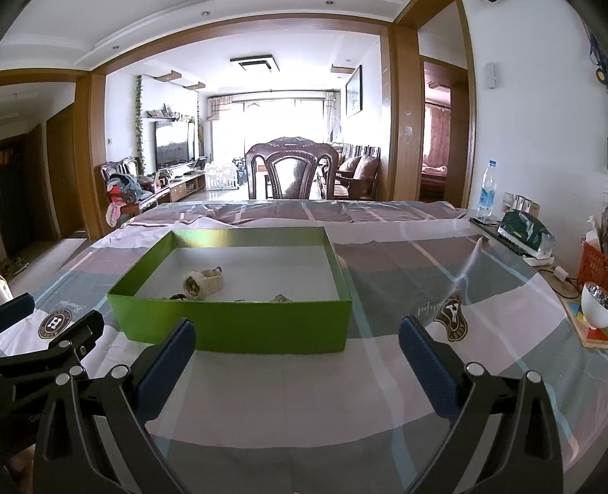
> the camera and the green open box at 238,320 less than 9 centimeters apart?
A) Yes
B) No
B)
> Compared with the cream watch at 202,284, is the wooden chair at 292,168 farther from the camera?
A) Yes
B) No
A)
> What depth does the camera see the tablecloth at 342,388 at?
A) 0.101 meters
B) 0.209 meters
B)
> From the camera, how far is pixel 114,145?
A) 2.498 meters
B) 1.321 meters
A)
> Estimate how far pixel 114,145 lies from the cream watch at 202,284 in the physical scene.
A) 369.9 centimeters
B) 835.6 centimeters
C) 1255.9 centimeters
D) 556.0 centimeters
A)
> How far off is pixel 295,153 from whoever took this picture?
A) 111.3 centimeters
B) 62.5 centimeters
A)
